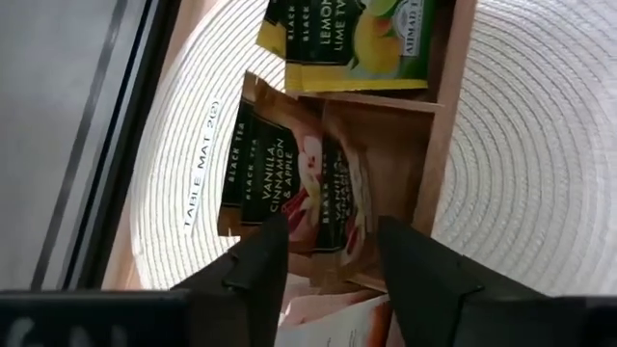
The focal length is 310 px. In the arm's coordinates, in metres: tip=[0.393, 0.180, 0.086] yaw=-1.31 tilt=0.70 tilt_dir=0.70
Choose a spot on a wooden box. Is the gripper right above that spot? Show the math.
Wooden box: pixel (439, 145)
Going straight down, the gripper lands at: (373, 242)
Offset right in the picture ≈ 0.036 m
Offset up in the picture ≈ 0.036 m
Picture right, in the arm's axes = (cos(yaw), sin(yaw)) = (cos(-1.31), sin(-1.31)) = (0.258, -0.966)
Picture up, in the arm's axes = (-sin(yaw), cos(yaw)) = (0.966, 0.258)
Move = offset right × picture right + offset up × picture up = 0.036 × (0.258, -0.966) + 0.036 × (0.966, 0.258) = (0.044, -0.025) m
Target = tip + move = (0.393, 0.180) + (0.044, -0.025) = (0.437, 0.155) m
Length of the move = √(0.044² + (-0.025)²) = 0.051 m
Lined up (within 0.02 m)? 0.051 ≥ 0.02, so no
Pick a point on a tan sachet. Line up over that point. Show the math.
Tan sachet: pixel (280, 178)
Going straight down, the gripper lands at: (373, 242)
Offset right in the picture ≈ -0.025 m
Offset up in the picture ≈ 0.022 m
Picture right, in the arm's axes = (cos(yaw), sin(yaw)) = (cos(-1.31), sin(-1.31)) = (0.258, -0.966)
Picture up, in the arm's axes = (-sin(yaw), cos(yaw)) = (0.966, 0.258)
Move = offset right × picture right + offset up × picture up = -0.025 × (0.258, -0.966) + 0.022 × (0.966, 0.258) = (0.015, 0.030) m
Target = tip + move = (0.393, 0.180) + (0.015, 0.030) = (0.408, 0.210) m
Length of the move = √(0.015² + 0.030²) = 0.034 m
Lined up to begin with (within 0.02 m)? 0.034 ≥ 0.02, so no
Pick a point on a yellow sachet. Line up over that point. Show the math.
Yellow sachet: pixel (352, 43)
Going straight down, the gripper lands at: (373, 242)
Offset right in the picture ≈ 0.005 m (measured in the arm's xy plane; from this camera angle, the point appears left of the landing spot)
Offset up in the picture ≈ 0.085 m
Picture right, in the arm's axes = (cos(yaw), sin(yaw)) = (cos(-1.31), sin(-1.31)) = (0.258, -0.966)
Picture up, in the arm's axes = (-sin(yaw), cos(yaw)) = (0.966, 0.258)
Move = offset right × picture right + offset up × picture up = 0.005 × (0.258, -0.966) + 0.085 × (0.966, 0.258) = (0.083, 0.017) m
Target = tip + move = (0.393, 0.180) + (0.083, 0.017) = (0.476, 0.197) m
Length of the move = √(0.083² + 0.017²) = 0.085 m
Lined up to begin with (within 0.02 m)? 0.085 ≥ 0.02, so no
